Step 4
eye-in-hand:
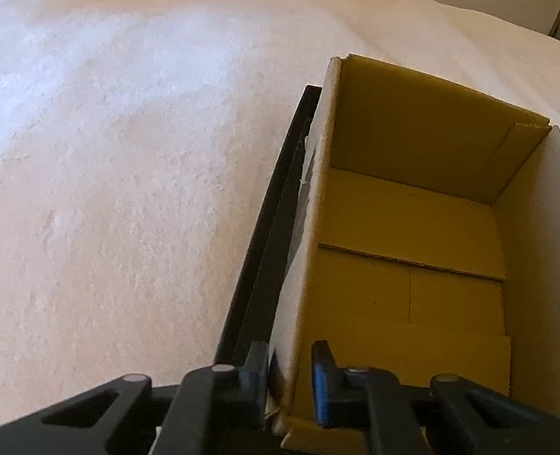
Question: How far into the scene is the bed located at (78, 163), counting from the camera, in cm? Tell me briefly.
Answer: 30.9 centimetres or so.

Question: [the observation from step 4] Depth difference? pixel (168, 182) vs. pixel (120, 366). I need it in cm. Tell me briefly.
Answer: Around 8.2 centimetres deeper.

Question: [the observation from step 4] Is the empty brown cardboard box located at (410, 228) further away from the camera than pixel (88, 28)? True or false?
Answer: False.

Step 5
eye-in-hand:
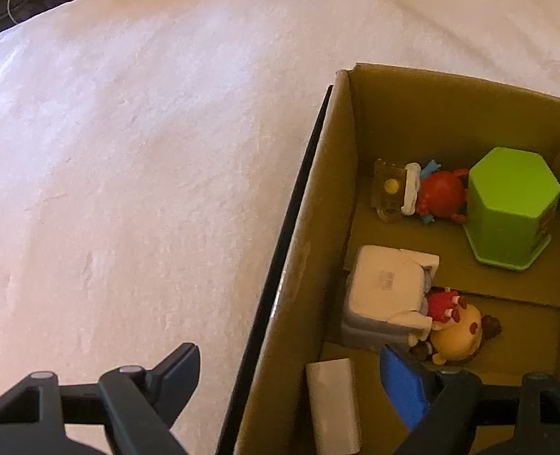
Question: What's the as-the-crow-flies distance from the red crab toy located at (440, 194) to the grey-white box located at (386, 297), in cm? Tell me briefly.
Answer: I'd say 7.8 centimetres.

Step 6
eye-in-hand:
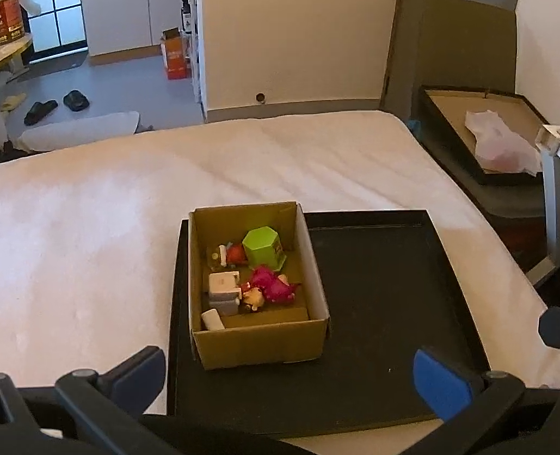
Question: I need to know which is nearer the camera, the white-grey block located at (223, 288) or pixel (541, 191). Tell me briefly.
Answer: It's the white-grey block located at (223, 288).

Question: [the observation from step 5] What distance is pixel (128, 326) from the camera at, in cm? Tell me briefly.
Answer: Roughly 26.3 centimetres from the viewpoint.

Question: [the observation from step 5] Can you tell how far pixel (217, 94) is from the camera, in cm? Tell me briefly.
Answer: Estimated at 36.3 centimetres.

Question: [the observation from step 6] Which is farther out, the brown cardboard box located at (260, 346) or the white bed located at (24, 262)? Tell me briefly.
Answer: The more distant is the white bed.

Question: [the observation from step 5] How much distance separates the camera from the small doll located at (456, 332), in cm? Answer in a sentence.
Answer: The camera is 18.4 centimetres from the small doll located at (456, 332).

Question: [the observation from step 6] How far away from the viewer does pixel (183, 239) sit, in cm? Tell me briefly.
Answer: Close to 63.1 centimetres.

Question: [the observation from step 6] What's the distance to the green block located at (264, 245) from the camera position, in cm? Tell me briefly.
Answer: It's about 55.9 centimetres away.

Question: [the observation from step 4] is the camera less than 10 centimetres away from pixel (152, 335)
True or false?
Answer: False.

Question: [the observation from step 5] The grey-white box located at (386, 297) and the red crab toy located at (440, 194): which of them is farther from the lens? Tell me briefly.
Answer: The red crab toy lies farther out.

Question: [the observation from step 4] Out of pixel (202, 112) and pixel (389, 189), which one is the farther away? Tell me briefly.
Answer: Pixel (202, 112) is further away.

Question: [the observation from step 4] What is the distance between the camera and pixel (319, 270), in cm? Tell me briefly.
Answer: Looks like 25.0 centimetres.

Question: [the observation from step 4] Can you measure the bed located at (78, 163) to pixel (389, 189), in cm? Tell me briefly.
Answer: Around 25.3 centimetres, point to point.

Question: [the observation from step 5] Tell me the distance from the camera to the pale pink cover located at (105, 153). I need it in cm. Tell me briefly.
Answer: About 36.1 centimetres from the camera.

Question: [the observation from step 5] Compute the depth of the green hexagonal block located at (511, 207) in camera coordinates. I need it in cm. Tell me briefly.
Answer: About 17.8 centimetres from the camera.

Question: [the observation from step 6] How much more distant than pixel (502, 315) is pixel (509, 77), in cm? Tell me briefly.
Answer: Around 55.1 centimetres deeper.

